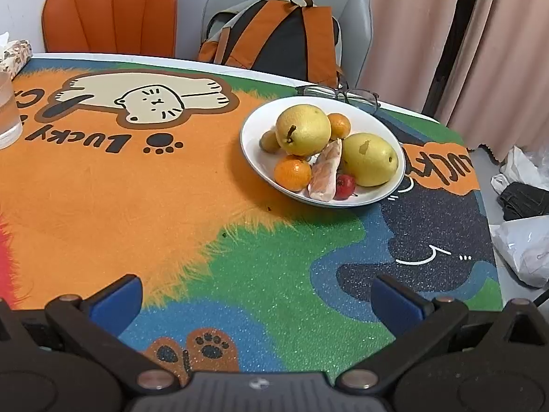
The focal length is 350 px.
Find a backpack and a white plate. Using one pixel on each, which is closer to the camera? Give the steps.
Backpack: pixel (280, 37), depth ≈ 77.8 cm
White plate: pixel (262, 119), depth ≈ 45.0 cm
Comparison: 45.0 < 77.8
Answer: white plate
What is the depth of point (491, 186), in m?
1.56
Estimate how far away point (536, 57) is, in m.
1.20
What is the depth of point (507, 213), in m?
1.41
